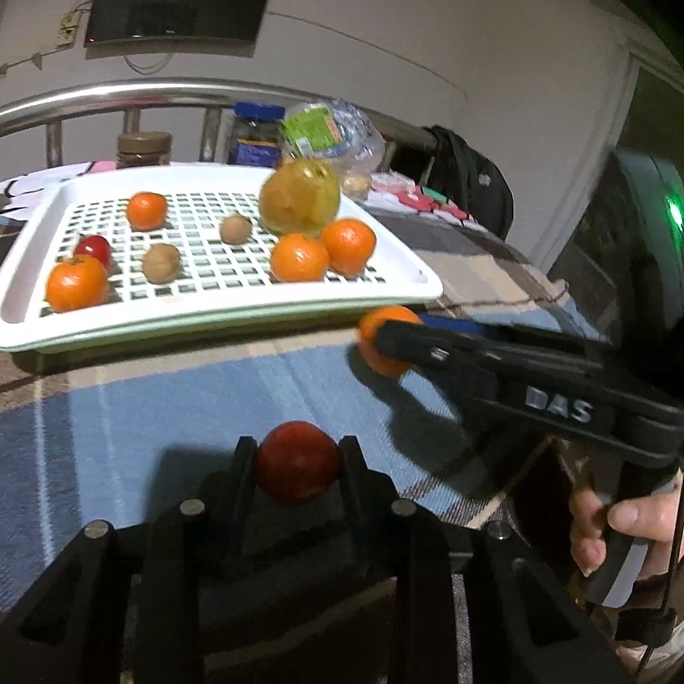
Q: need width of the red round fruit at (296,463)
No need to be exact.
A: 1 in
